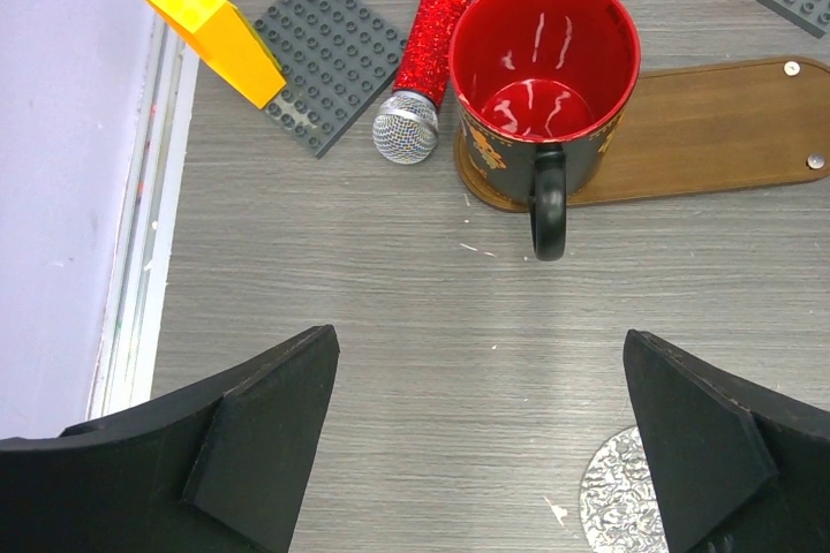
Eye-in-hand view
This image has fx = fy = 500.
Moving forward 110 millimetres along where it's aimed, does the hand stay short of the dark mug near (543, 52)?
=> Yep.
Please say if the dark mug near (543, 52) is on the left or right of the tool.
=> Hmm, right.
